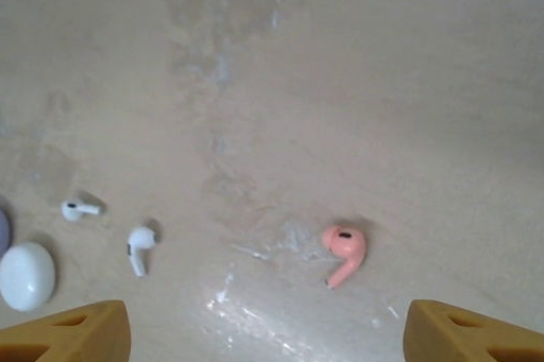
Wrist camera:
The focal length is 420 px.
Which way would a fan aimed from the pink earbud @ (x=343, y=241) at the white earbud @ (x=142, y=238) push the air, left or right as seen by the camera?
left
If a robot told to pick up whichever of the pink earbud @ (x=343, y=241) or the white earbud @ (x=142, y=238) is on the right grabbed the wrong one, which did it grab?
the white earbud
